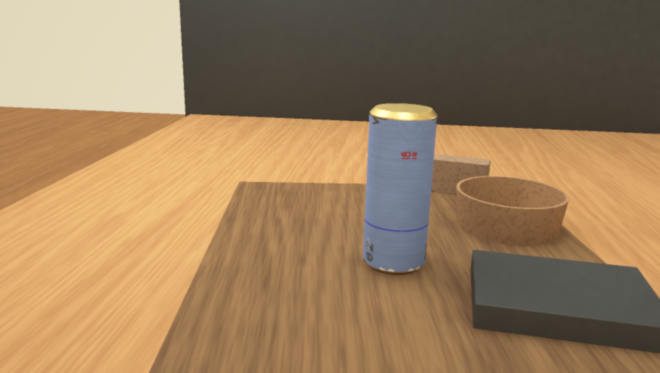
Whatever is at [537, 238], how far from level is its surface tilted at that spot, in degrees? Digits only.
83
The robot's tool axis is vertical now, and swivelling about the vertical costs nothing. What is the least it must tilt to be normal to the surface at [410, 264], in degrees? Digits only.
90
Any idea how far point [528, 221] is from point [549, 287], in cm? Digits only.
12.2
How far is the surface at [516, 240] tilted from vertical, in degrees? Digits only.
7
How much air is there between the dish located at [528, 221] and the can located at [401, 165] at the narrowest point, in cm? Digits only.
7.7
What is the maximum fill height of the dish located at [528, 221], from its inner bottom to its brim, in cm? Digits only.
3.5
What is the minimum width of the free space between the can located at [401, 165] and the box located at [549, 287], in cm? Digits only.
3.8
